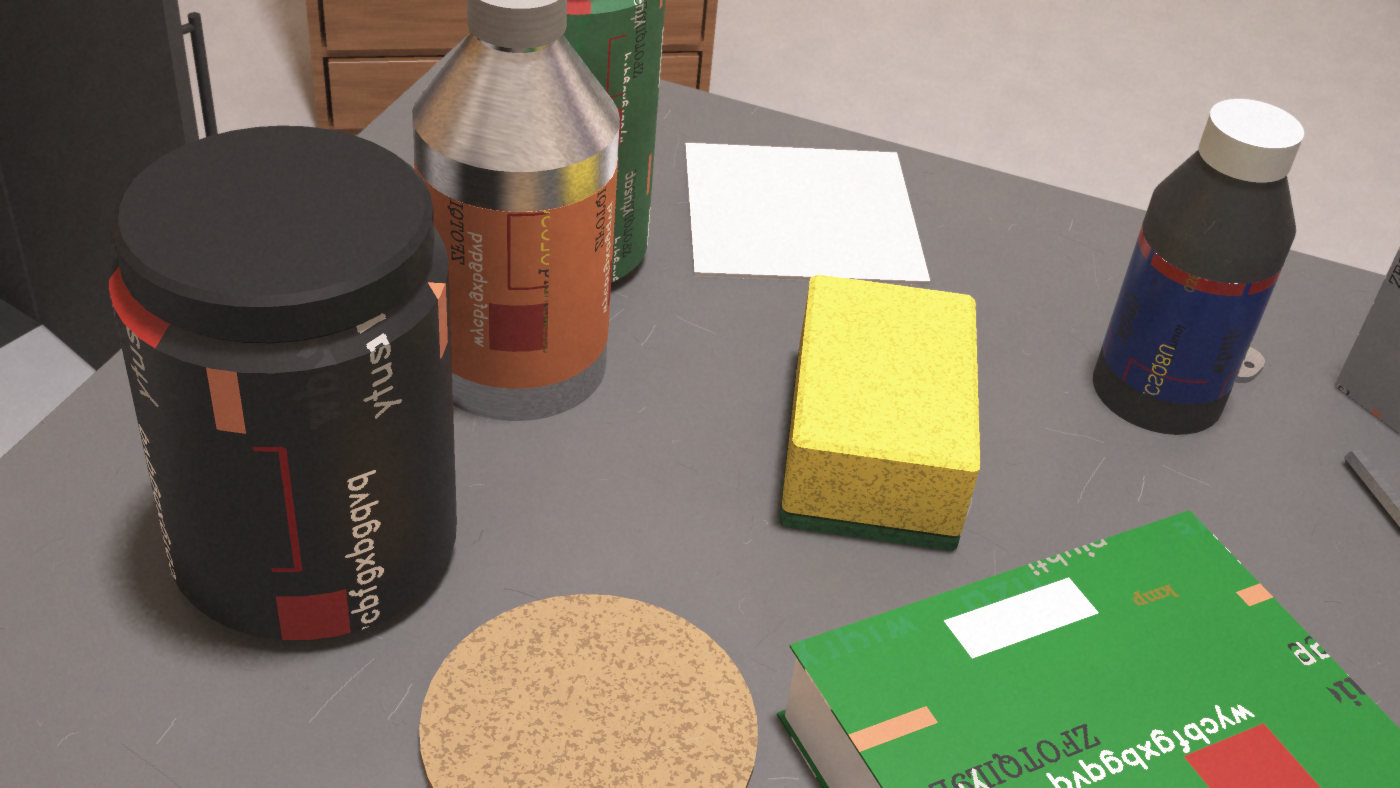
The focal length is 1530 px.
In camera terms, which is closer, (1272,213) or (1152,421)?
(1272,213)

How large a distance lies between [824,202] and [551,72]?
20.6cm

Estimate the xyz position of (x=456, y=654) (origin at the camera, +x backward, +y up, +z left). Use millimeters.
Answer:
(-448, -76, 71)

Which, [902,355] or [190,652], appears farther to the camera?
[902,355]

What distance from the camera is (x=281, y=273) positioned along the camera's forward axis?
376 millimetres

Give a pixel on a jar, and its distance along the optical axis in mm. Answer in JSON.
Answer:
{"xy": [290, 376], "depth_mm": 380}

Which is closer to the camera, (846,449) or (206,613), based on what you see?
(206,613)

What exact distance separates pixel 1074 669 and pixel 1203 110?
2243 mm

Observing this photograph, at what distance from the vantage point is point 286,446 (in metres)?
0.39

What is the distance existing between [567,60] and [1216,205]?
215mm

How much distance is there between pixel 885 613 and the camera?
1.432 feet

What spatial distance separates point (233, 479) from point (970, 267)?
329mm

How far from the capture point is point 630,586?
1.570 feet

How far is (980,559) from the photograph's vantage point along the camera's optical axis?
1.639ft

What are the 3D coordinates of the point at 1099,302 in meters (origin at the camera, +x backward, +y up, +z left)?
(-0.611, 0.037, -0.160)

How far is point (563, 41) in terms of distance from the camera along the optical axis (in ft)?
1.54

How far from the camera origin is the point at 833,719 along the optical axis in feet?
1.36

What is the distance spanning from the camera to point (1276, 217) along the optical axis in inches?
19.74
